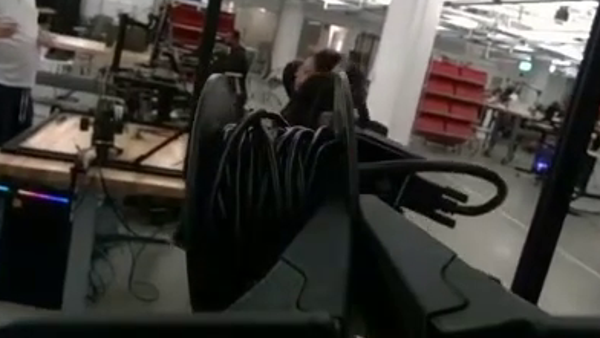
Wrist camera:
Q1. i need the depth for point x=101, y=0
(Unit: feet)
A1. 16.6 ft

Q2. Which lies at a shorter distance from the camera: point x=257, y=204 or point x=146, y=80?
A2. Point x=257, y=204

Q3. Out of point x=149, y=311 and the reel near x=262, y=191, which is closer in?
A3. The reel near x=262, y=191

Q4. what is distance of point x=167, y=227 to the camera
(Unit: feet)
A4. 10.4 ft

